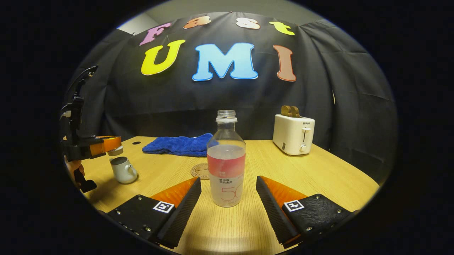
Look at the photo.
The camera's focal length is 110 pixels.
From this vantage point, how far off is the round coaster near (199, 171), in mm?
It's about 303 mm away.

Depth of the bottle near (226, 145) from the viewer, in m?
About 0.138 m from the camera.

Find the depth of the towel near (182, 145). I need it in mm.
I'd say 447 mm.

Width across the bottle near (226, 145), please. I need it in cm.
5.0 cm

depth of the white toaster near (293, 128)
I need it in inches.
It's 13.9 in away.

